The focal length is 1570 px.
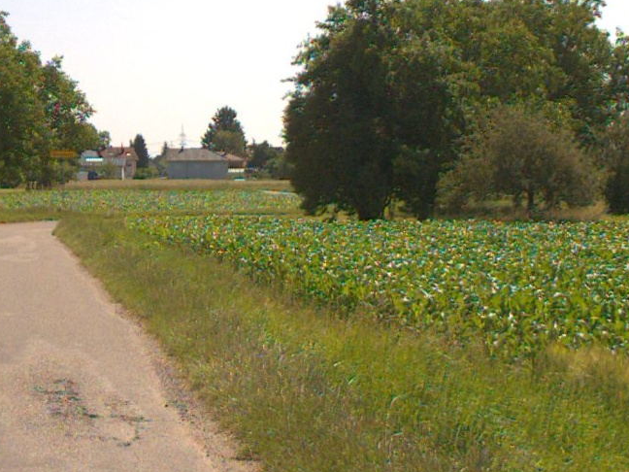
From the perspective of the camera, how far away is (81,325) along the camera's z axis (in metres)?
15.5

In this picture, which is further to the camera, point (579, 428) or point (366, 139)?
point (366, 139)

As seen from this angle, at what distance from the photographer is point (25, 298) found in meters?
19.1

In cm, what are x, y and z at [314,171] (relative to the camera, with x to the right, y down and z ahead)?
(-4, -262, 6707)

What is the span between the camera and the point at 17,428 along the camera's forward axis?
923cm

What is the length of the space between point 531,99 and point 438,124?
34.4 ft

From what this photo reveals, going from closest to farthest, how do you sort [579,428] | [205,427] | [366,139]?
[579,428]
[205,427]
[366,139]

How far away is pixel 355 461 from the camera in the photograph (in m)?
7.48

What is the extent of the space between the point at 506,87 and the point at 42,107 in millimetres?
22033

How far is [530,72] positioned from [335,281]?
52763mm

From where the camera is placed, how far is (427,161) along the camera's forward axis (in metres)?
66.8

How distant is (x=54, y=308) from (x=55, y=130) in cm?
6152

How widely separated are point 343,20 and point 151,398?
6086cm

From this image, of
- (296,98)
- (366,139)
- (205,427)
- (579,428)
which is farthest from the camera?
(296,98)

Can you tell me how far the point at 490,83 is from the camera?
70849 millimetres

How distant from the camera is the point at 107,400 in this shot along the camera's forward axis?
10.7 meters

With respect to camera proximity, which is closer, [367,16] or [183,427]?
[183,427]

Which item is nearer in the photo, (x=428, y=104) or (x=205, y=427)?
(x=205, y=427)

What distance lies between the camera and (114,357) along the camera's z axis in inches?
509

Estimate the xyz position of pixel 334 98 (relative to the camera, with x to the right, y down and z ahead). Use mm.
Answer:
(846, -5569, 67335)

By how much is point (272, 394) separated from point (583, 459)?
2.63 metres

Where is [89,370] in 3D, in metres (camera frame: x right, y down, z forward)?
(-1.74, 1.00, 12.09)

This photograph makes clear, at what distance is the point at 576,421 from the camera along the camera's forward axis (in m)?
7.90
